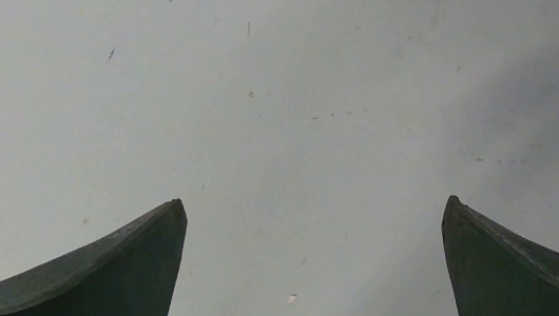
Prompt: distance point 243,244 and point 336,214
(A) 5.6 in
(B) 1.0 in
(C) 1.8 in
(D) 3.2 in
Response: (D) 3.2 in

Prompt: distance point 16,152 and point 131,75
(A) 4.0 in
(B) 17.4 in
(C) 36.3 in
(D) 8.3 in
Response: (A) 4.0 in

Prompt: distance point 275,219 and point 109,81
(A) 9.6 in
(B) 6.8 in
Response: (B) 6.8 in

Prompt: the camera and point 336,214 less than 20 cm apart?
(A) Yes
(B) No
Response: (B) No

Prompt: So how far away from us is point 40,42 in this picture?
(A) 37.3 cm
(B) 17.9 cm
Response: (A) 37.3 cm

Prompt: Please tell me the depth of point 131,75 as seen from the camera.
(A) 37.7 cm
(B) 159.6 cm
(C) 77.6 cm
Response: (A) 37.7 cm

